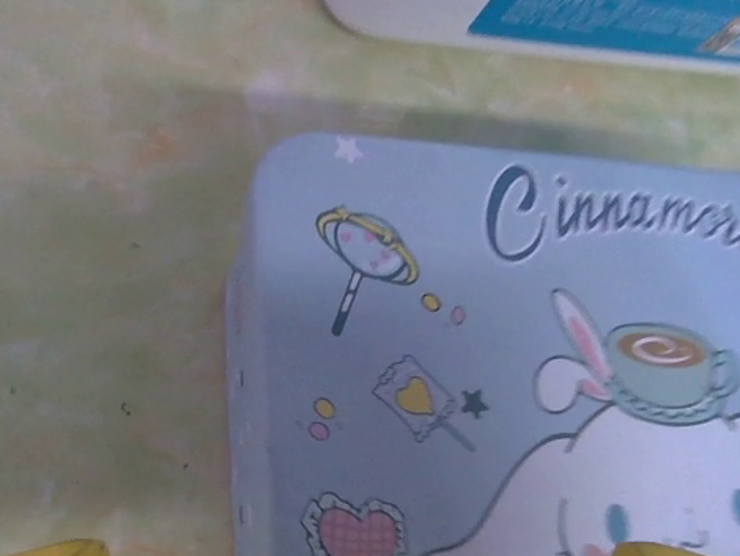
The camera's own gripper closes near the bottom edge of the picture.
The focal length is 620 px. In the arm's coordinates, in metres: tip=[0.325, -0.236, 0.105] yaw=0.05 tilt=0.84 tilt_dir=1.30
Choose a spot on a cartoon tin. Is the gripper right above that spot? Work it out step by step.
Cartoon tin: at (509, 482)
Where the gripper would land: (331, 530)
Offset right in the picture: about 0.037 m
Offset up in the picture: about 0.009 m
Picture right, in the arm's axes = (cos(yaw), sin(yaw)) = (cos(0.05), sin(0.05)) = (0.999, 0.050)
Picture up, in the arm's axes = (-sin(yaw), cos(yaw)) = (-0.050, 0.999)
Move = offset right * picture right + offset up * picture up = 0.037 * (0.999, 0.050) + 0.009 * (-0.050, 0.999) = (0.037, 0.011) m
Goal = tip + move = (0.325, -0.236) + (0.037, 0.011) = (0.362, -0.225) m
Length of the move = sqrt(0.037^2 + 0.011^2) = 0.039 m
Lined up (within 0.02 m)? 0.039 >= 0.02, so no
